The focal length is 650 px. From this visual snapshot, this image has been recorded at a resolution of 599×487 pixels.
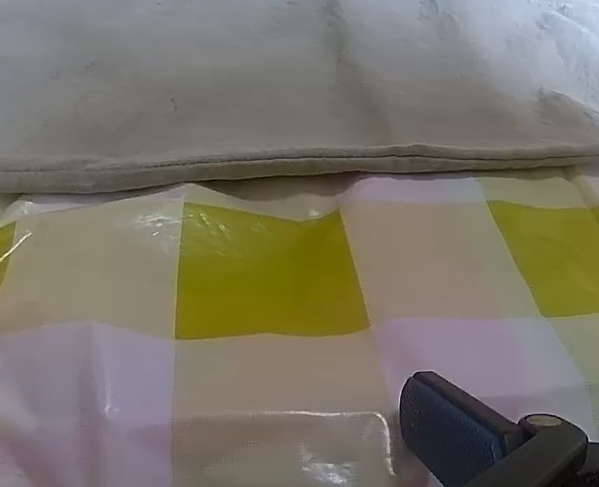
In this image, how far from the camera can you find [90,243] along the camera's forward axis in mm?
208

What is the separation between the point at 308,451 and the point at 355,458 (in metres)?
0.012

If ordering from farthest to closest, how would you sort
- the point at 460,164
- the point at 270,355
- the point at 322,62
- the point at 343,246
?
the point at 322,62
the point at 460,164
the point at 343,246
the point at 270,355

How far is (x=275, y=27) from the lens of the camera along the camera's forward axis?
30.5 cm

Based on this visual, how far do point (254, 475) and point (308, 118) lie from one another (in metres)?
0.152

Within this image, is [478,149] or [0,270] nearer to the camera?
[0,270]

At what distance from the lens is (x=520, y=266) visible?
0.678 ft

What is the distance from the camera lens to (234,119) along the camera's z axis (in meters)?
0.258

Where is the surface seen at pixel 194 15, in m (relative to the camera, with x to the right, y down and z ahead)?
(-0.050, -0.115, 0.308)

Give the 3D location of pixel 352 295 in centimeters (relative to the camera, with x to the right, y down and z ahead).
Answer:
(1.6, 1.6, 19.7)

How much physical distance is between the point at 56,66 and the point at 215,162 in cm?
10.3

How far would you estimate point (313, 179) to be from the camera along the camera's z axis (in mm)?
237

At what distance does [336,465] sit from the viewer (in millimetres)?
156

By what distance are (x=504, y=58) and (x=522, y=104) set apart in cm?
4.2

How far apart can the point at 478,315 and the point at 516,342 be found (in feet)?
0.050

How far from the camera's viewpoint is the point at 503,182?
23.9cm

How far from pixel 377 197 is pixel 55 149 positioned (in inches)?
4.91

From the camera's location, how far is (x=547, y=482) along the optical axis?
3.18 inches

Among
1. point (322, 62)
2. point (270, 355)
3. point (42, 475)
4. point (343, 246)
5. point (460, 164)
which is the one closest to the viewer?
point (42, 475)

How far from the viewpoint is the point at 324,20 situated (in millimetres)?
313

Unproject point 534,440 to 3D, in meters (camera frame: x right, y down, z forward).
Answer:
(0.037, 0.030, 0.092)
